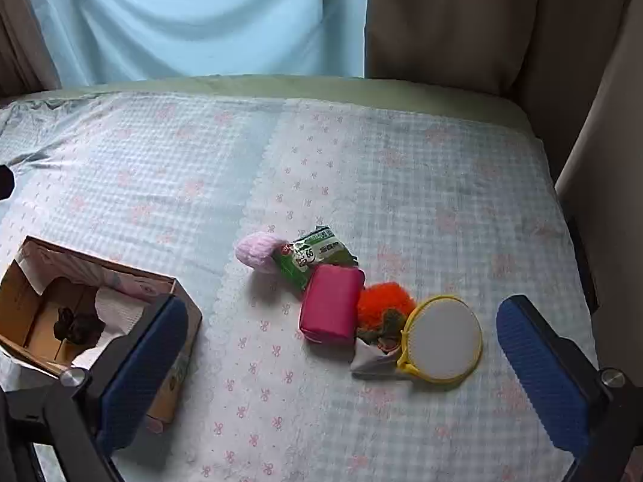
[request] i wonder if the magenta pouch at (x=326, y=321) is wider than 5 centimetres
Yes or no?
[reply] Yes.
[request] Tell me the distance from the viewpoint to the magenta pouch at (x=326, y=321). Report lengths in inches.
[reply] 16.5 inches.
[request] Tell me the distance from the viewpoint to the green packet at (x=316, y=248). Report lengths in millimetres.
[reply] 483 millimetres.
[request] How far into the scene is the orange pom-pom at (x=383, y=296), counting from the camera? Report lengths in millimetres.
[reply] 422 millimetres.
